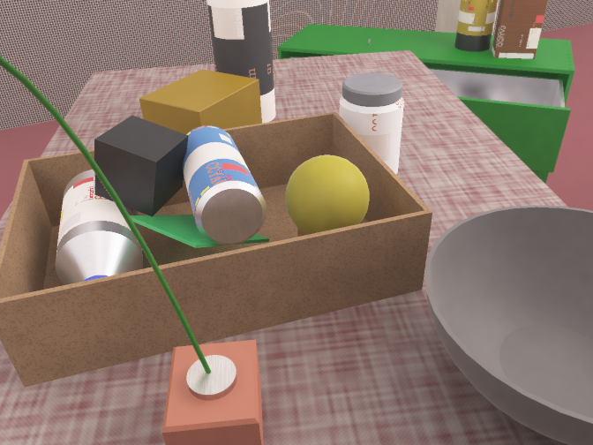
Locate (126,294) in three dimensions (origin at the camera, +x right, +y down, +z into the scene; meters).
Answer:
(-0.110, 0.047, 0.339)

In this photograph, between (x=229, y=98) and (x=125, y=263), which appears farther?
(x=229, y=98)

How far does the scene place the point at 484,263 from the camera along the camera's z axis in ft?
1.281

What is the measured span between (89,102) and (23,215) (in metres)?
0.419

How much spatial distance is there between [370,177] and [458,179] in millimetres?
143

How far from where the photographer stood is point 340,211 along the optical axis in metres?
0.386

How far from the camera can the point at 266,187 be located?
0.558 meters

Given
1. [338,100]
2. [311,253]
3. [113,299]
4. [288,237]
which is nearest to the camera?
[113,299]

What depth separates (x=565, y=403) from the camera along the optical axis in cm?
32.6

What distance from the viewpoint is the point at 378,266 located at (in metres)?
0.393

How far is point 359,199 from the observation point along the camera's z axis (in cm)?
39.2

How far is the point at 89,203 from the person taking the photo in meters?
0.421

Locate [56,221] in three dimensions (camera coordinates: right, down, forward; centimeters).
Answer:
(-23.3, -0.1, 50.8)

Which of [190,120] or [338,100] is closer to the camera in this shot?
[190,120]

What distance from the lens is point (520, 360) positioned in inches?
13.96

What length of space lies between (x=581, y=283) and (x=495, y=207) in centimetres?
14.3

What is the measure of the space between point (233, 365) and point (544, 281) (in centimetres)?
24.5
